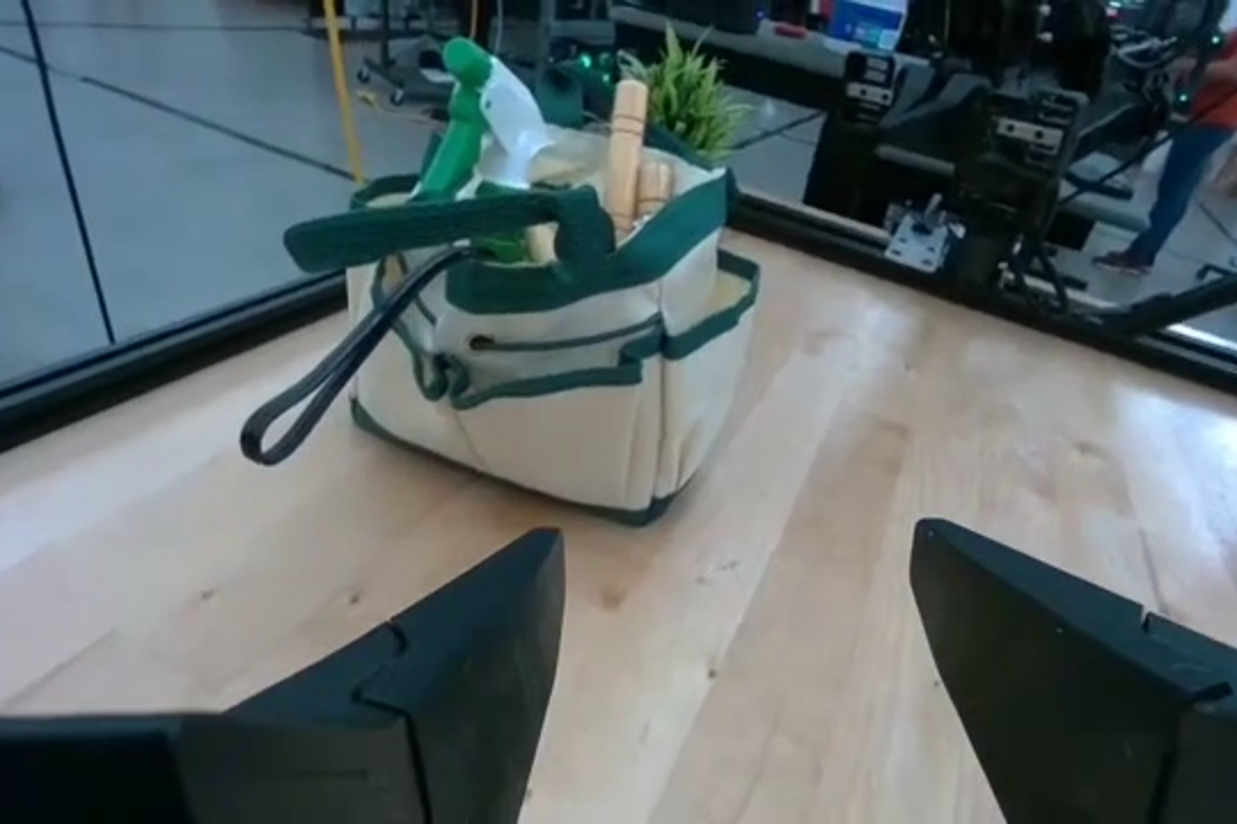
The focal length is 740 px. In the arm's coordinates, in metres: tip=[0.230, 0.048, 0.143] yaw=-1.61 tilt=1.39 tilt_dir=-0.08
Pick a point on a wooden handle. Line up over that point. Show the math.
Wooden handle: at (624, 138)
Where the gripper would land: below the image
Error right in the image ≈ -0.032 m
Error up in the image ≈ 0.299 m
Image right, in the arm's axes = (cos(yaw), sin(yaw)) = (cos(-1.61), sin(-1.61)) = (-0.039, -0.999)
Image up, in the arm's axes = (-sin(yaw), cos(yaw)) = (0.999, -0.039)
Move = error right × image right + error up × image up = -0.032 × (-0.039, -0.999) + 0.299 × (0.999, -0.039) = (0.300, 0.020) m
Target = tip + move = (0.230, 0.048) + (0.300, 0.020) = (0.530, 0.068) m
Distance to move = √(0.300² + 0.020²) = 0.301 m
Lined up before moving (within 0.02 m)? 0.301 ≥ 0.02, so no
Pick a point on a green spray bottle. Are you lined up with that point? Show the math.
Green spray bottle: at (477, 115)
Where the gripper would land: below the image
Error right in the image ≈ -0.089 m
Error up in the image ≈ 0.233 m
Image right, in the arm's axes = (cos(yaw), sin(yaw)) = (cos(-1.61), sin(-1.61)) = (-0.039, -0.999)
Image up, in the arm's axes = (-sin(yaw), cos(yaw)) = (0.999, -0.039)
Move = error right × image right + error up × image up = -0.089 × (-0.039, -0.999) + 0.233 × (0.999, -0.039) = (0.236, 0.080) m
Target = tip + move = (0.230, 0.048) + (0.236, 0.080) = (0.466, 0.128) m
Distance to move = √(0.236² + 0.080²) = 0.249 m
Lined up (within 0.02 m)? 0.249 ≥ 0.02, so no
